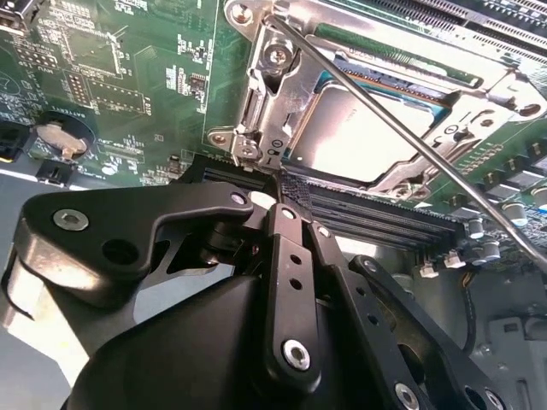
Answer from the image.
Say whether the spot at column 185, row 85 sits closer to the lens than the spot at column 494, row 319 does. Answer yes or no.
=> yes
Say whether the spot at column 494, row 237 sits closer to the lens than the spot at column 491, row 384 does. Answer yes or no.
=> no
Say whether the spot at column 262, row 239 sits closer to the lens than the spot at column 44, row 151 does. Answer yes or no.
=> yes
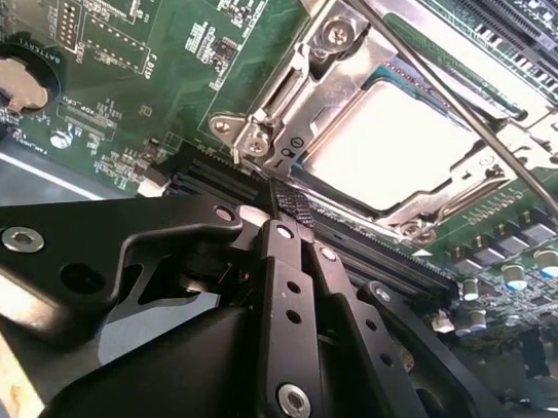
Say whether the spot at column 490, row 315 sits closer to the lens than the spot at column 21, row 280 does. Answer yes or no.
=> no
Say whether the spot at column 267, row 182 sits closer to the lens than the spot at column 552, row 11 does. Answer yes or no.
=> no
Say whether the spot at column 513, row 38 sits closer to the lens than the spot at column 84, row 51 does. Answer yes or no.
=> yes
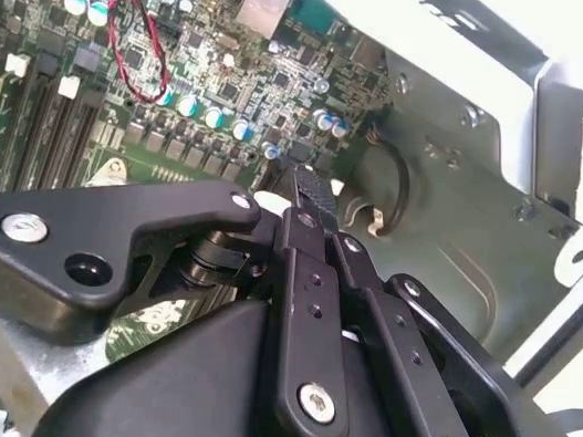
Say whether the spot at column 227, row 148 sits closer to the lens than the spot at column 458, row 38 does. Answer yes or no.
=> no
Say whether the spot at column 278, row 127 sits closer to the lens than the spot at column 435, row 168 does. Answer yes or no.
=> no
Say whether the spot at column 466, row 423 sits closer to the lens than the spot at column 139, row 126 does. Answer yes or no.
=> yes
